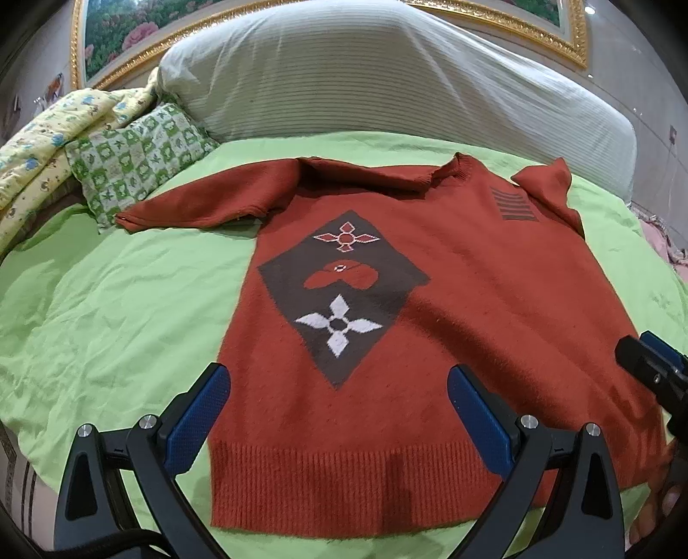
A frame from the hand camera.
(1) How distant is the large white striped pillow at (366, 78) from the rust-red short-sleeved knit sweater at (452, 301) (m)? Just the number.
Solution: 0.525
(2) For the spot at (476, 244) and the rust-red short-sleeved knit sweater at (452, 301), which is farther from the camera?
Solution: spot at (476, 244)
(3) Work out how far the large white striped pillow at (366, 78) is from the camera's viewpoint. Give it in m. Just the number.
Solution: 0.446
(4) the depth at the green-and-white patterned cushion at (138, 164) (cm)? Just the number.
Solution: 42.4
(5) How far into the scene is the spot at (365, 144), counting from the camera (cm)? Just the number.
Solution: 53.3
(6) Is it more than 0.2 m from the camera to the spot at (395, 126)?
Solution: yep
